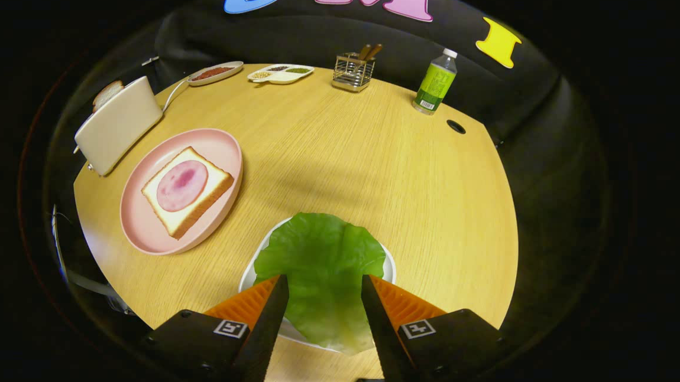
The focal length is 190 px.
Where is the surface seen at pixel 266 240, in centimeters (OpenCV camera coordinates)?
(-7.1, 5.5, 17.4)

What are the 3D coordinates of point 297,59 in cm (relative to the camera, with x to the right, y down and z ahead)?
(-13.9, -53.3, 51.3)

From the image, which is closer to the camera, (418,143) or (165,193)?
(165,193)

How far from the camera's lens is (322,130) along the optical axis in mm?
293

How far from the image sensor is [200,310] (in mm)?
121

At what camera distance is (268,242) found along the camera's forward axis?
17.4 cm

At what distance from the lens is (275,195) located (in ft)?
0.71

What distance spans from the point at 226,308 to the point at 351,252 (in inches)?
4.43

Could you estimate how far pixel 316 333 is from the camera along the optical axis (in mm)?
113

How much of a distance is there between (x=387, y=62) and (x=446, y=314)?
0.67m

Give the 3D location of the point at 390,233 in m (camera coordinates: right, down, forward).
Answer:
(0.056, 0.053, 0.203)

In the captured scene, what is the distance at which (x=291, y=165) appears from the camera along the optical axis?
0.24 meters

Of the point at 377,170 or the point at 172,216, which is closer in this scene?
the point at 172,216

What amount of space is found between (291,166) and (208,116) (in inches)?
10.04

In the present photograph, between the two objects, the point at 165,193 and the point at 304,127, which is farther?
the point at 304,127

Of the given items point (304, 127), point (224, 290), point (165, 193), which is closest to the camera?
point (224, 290)

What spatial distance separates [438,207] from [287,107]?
0.32 metres

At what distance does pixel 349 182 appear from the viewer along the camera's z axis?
0.24 meters

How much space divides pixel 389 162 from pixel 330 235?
0.522 ft

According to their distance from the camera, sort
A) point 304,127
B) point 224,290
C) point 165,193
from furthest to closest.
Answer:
point 304,127, point 165,193, point 224,290

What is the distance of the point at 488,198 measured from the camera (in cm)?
26.0

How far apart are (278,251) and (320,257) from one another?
0.04m

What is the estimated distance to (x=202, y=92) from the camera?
370 millimetres
